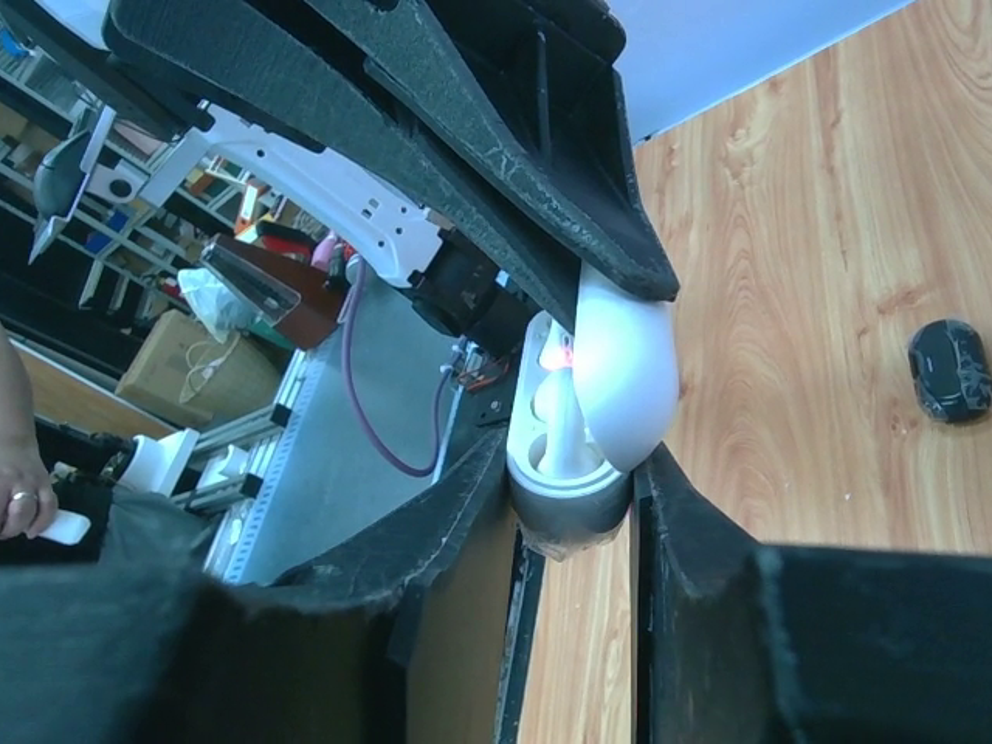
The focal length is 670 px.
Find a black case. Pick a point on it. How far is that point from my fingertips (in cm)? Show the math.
Where the fingertips would meet: at (565, 448), depth: about 14.9 cm
Black case: at (950, 371), depth: about 36.9 cm
Forward = object depth - fingertip depth = 36.9 - 14.9 = 22.0 cm
Right of the fingertips: about 20.6 cm
Down from the fingertips: about -1.6 cm
Distance = sqrt(forward^2 + right^2 + down^2) = sqrt(22.0^2 + 20.6^2 + (-1.6)^2) = 30.2 cm
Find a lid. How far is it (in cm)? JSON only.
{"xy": [628, 372], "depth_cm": 11.3}
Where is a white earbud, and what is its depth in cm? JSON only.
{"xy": [558, 422], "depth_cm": 11.9}
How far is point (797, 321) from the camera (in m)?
0.487
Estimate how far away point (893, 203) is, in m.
0.488
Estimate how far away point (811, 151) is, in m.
0.571
